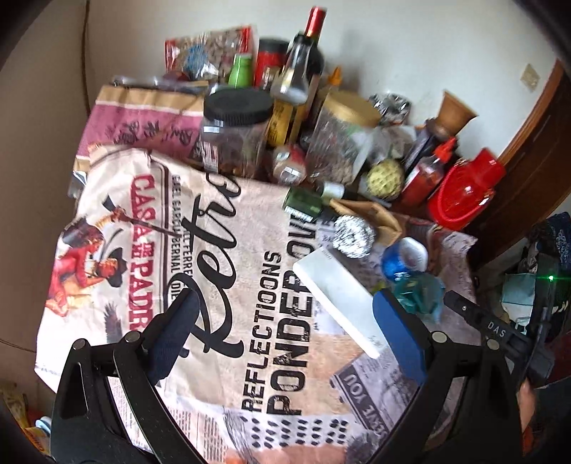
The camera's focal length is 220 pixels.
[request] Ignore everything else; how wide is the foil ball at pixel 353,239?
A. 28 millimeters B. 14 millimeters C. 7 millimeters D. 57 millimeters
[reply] D. 57 millimeters
